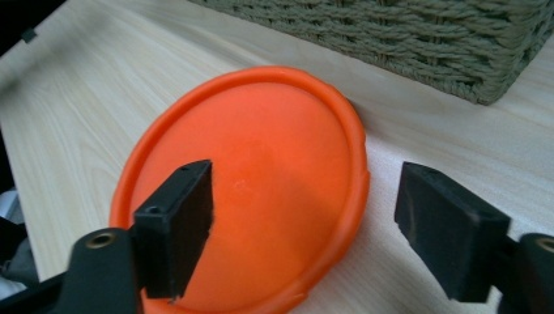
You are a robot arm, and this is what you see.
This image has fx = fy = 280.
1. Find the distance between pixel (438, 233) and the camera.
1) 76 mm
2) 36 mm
1
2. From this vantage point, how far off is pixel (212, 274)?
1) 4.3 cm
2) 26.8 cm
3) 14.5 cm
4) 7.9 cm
3
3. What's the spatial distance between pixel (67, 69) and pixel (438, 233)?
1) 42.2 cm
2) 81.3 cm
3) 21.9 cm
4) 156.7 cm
1
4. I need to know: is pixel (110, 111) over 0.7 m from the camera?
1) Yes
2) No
2
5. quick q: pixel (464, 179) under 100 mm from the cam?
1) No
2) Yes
1
